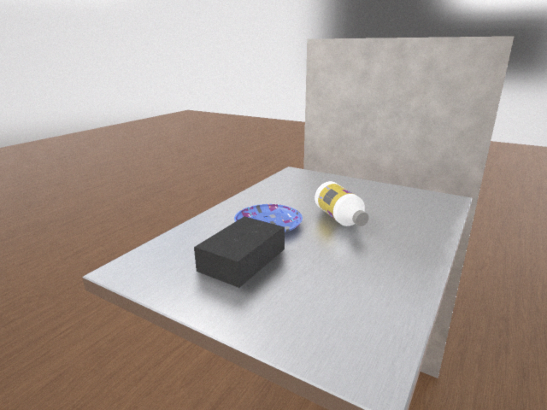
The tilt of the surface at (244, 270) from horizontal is 90 degrees.
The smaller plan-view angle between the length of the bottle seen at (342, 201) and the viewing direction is 21 degrees.
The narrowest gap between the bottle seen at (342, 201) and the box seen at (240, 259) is 13.9 cm.
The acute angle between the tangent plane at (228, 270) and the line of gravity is 0 degrees.
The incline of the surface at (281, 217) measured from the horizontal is 2 degrees.
